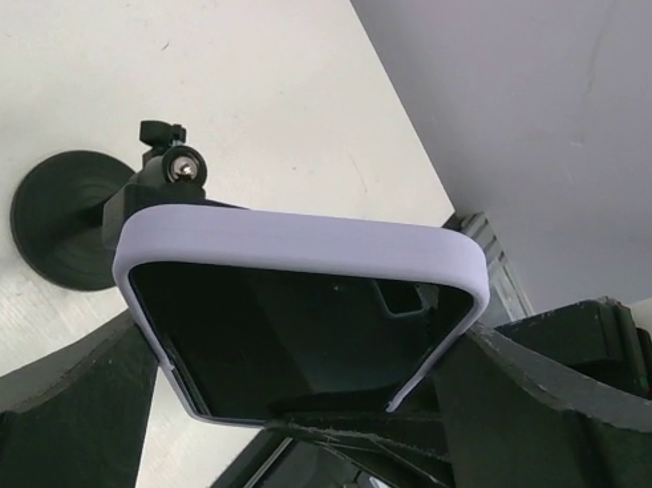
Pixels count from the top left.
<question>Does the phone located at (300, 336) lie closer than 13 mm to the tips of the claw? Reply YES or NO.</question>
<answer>NO.</answer>
